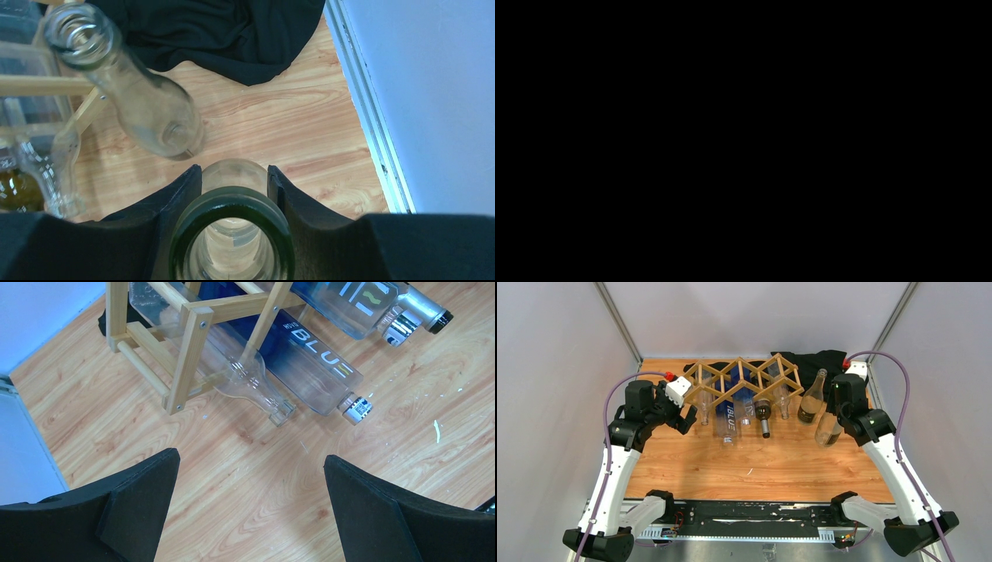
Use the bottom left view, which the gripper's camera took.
the blue-labelled bottle seen at column 316, row 361 left or right of hand ... Right.
